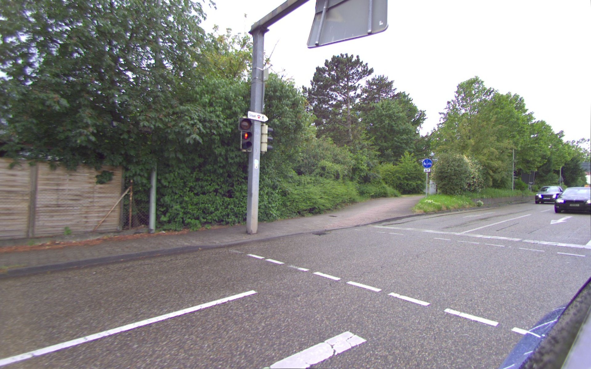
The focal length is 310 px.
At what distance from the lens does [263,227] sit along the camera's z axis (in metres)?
10.1

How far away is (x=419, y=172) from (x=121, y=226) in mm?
35445

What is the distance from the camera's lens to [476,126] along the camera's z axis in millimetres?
26340

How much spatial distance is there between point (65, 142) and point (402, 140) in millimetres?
46893

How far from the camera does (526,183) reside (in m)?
31.9

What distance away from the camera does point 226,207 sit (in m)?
10.4

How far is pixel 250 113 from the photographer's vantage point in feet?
29.6

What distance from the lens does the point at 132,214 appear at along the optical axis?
888 centimetres

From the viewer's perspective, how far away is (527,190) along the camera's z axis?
32.4 m

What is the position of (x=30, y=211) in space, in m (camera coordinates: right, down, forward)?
(-6.11, 0.69, 7.15)

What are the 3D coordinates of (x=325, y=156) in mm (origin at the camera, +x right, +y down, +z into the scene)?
(2126, -1514, 19187)

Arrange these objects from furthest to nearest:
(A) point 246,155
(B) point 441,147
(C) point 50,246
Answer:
1. (B) point 441,147
2. (A) point 246,155
3. (C) point 50,246

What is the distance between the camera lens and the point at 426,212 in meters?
15.7

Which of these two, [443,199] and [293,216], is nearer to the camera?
[293,216]

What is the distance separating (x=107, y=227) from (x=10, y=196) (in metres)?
2.11

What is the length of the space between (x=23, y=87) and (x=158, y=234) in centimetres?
465

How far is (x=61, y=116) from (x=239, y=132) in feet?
14.9

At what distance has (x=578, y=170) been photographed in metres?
61.1

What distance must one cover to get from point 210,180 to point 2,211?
4.90 m

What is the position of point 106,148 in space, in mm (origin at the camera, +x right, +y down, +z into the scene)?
(-4847, -809, 8017)

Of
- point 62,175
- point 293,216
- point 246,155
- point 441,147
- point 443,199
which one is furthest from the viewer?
point 441,147

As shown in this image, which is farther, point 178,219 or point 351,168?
point 351,168

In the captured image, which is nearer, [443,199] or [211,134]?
[211,134]
